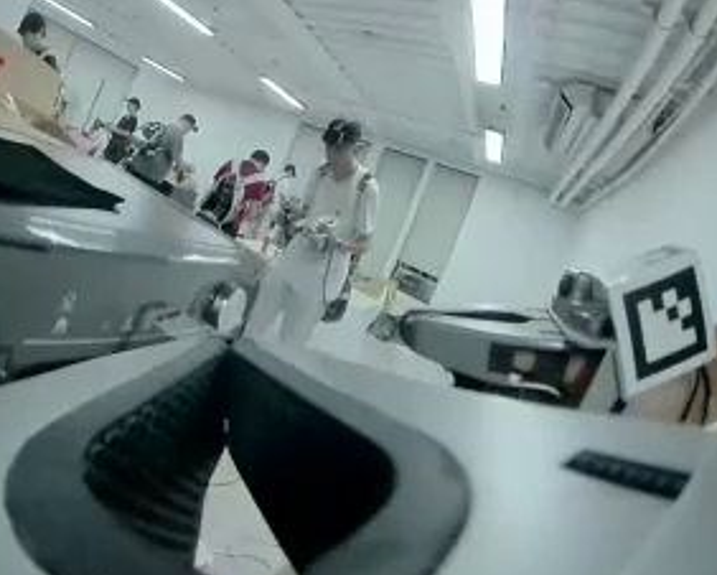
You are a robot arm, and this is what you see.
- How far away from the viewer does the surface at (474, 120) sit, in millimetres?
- About 4068 millimetres.
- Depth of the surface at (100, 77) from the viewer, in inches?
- About 131.9 inches.
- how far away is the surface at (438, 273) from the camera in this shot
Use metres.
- About 5.220 metres.
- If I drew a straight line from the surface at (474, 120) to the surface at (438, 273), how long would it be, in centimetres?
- About 195.9 centimetres.
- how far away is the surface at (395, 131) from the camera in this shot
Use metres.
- About 4.865 metres.
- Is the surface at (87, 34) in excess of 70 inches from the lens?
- Yes.
